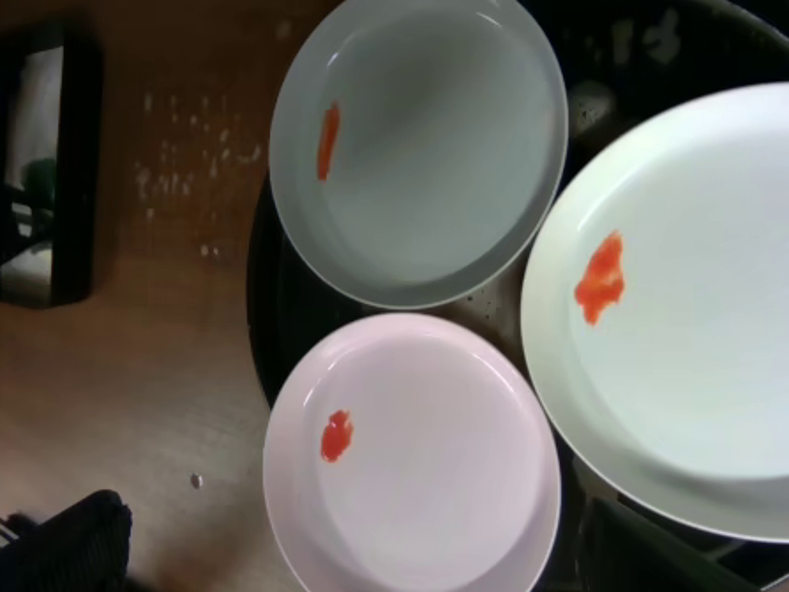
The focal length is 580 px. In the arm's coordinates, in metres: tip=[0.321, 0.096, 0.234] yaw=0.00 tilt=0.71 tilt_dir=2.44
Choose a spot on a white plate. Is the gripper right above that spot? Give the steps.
White plate: pixel (415, 523)
Spot straight below the gripper: (607, 386)
Gap right in the image ≈ -0.109 m
Gap up in the image ≈ -0.092 m
Image right, in the arm's axes = (cos(yaw), sin(yaw)) = (cos(0.00), sin(0.00)) = (1.000, 0.000)
Image up, in the arm's axes = (-sin(yaw), cos(yaw)) = (0.000, 1.000)
Move = gap right · image right + gap up · image up = -0.109 · (1.000, 0.000) + (-0.092) · (0.000, 1.000) = (-0.109, -0.092) m
New position = tip + move = (0.321, 0.096) + (-0.109, -0.092) = (0.212, 0.004) m
Distance to move = √((-0.109)² + (-0.092)²) = 0.143 m
Lined up (within 0.02 m)? 0.143 ≥ 0.02, so no
